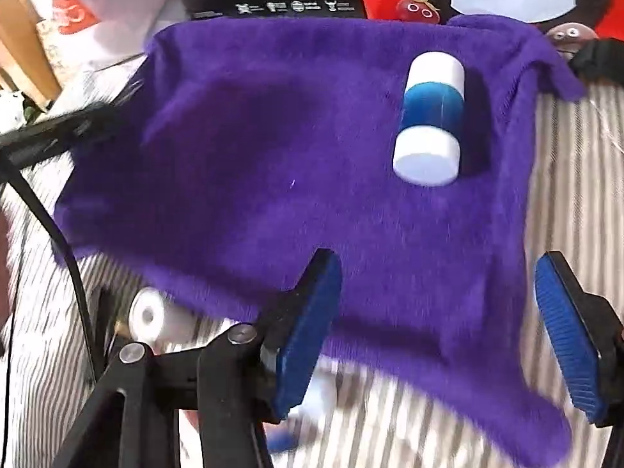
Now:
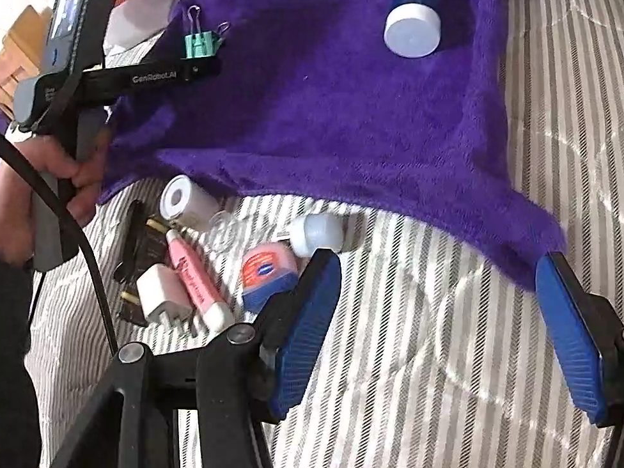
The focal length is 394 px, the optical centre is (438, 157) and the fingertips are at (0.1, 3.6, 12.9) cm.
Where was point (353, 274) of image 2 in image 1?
[348, 434]
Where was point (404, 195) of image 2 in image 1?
[406, 369]
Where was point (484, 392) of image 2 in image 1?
out of view
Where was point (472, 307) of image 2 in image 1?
out of view
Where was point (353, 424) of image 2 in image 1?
out of view
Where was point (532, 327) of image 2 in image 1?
out of view
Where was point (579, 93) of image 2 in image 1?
[602, 250]
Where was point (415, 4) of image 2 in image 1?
[436, 128]
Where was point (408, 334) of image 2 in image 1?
out of view
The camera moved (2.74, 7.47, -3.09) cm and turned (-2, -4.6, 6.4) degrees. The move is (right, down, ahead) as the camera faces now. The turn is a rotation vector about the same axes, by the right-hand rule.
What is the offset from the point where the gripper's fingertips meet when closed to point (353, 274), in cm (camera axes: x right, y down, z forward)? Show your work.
In image 1: (348, 434)
Lens distortion: too large to triangulate
Estimated depth: about 19.5 cm
Right of the camera: about -4.4 cm
Down from the camera: about 6.1 cm
From the fingertips = (right, down, depth) - fingertips = (-4.4, 6.1, 19.5) - (0.1, 3.6, 12.9) = (-4.5, 2.5, 6.6) cm
Between the fingers? no
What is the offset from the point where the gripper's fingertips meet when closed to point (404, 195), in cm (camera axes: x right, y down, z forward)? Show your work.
In image 1: (406, 369)
Lens distortion: too large to triangulate
Estimated depth: about 18.5 cm
Right of the camera = (x - centre x) * depth / focal length = (404 - 438) * 18.5 / 394 = -1.6 cm
Down from the camera = (y - centre y) * depth / focal length = (195 - 157) * 18.5 / 394 = 1.8 cm
From the fingertips = (right, down, depth) - fingertips = (-1.6, 1.8, 18.5) - (0.1, 3.6, 12.9) = (-1.7, -1.8, 5.6) cm
Between the fingers? no
